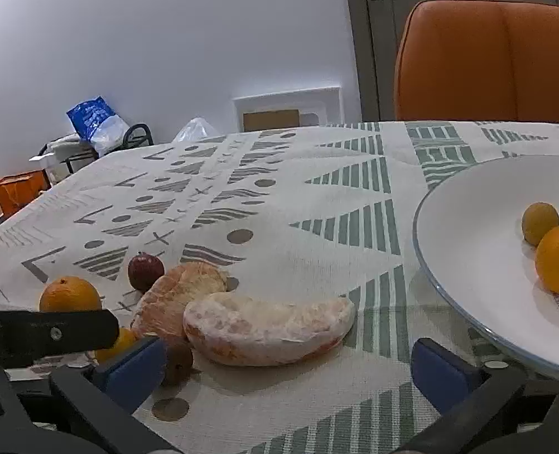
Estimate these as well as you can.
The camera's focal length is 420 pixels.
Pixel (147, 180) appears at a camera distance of 17.8 inches.
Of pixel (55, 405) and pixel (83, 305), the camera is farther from pixel (83, 305).
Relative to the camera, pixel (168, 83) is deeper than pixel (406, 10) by 15.5 inches.
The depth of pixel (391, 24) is 57.3 inches.
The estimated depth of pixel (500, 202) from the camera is 9.7 inches.
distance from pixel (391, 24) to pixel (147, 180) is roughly 54.2 inches
